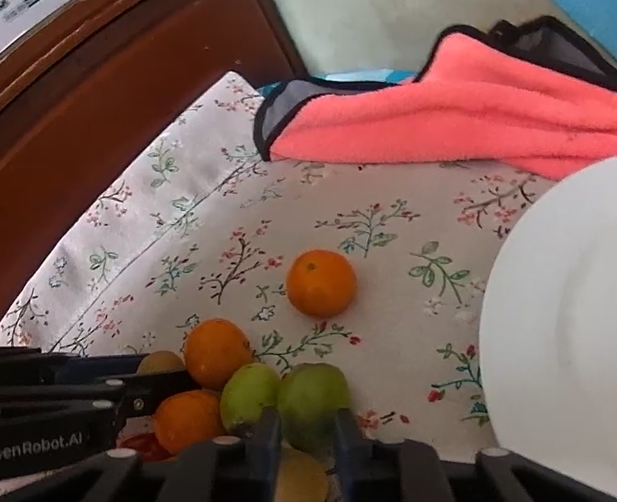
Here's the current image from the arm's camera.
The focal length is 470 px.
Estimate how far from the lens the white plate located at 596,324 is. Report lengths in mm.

The white plate located at 596,324 sits about 161 mm away.

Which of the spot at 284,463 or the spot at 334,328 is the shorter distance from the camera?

The spot at 284,463 is in front.

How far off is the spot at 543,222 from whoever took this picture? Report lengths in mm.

It's about 193 mm away.

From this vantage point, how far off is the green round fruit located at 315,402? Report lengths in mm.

It's 155 mm away.

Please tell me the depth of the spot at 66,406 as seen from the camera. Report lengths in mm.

Looks like 144 mm.

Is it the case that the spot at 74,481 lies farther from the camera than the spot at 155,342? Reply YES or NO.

NO

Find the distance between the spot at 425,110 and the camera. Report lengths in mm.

The depth is 272 mm.

